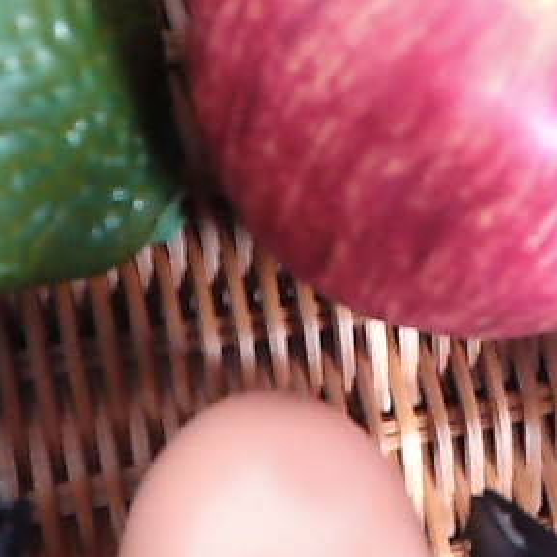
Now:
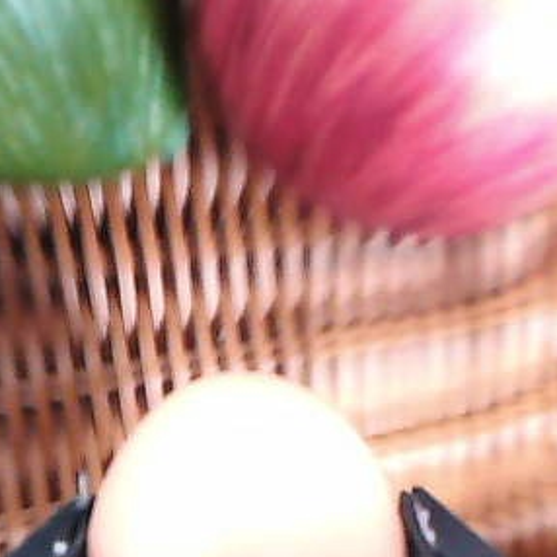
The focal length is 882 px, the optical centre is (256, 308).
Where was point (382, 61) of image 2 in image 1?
[446, 141]
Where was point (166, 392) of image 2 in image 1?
hidden
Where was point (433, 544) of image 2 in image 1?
on the gripper
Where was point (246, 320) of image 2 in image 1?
hidden
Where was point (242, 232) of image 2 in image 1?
[252, 311]
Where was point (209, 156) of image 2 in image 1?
[209, 222]
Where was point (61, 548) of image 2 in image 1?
on the gripper
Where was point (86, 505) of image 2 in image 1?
on the gripper
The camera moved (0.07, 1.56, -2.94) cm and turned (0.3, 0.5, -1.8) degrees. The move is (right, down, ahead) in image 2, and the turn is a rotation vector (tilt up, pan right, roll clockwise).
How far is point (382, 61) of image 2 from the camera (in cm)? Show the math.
Same point in image 1: (446, 141)
Lens distortion: small
Without the rotation = (446, 141) rotated by (-0.3, -0.5, 1.8) degrees = (443, 152)
Shift in y = 152 - 61 = 91 px
Pixels from centre = 152 - 308 = -156 px
Depth = (focal length * move down - pixels from centre * move ahead) / shift = (882 * 1.56 - (-156) * (-2.94)) / 91 = (1375.92 - 458.64) / 91 = 917.28 / 91 = 10.1 cm
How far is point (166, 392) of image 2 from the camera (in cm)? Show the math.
Same point in image 1: hidden, so can't triangulate
Depth: about 17.0 cm
